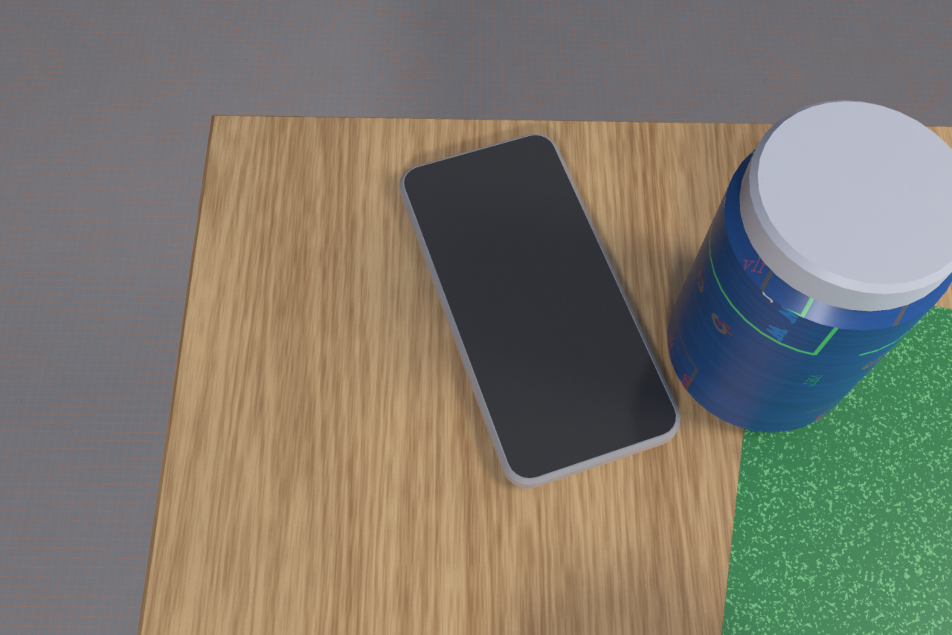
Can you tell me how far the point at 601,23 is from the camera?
1.329 m

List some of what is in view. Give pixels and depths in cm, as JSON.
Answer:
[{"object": "jar", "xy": [814, 264], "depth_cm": 28.1}]

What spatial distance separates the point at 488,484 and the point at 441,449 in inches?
0.87

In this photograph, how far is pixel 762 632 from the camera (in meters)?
0.352

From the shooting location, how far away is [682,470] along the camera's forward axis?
377mm

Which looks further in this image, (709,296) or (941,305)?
(941,305)

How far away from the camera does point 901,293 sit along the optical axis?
0.918 feet

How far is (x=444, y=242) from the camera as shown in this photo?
40.7cm

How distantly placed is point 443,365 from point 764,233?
148 mm

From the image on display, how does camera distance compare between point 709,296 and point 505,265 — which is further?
point 505,265

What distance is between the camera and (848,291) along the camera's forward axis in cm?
28.1

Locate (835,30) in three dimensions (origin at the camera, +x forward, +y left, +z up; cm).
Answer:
(133.3, -47.9, 38.3)

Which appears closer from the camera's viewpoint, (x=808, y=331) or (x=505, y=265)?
(x=808, y=331)

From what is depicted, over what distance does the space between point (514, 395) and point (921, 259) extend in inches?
6.09

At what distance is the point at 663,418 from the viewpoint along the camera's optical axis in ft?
1.236

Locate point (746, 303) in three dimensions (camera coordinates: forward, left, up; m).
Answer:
(0.311, -0.084, 0.004)

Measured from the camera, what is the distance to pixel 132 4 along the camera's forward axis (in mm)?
1327

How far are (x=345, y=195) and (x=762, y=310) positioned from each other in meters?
0.193
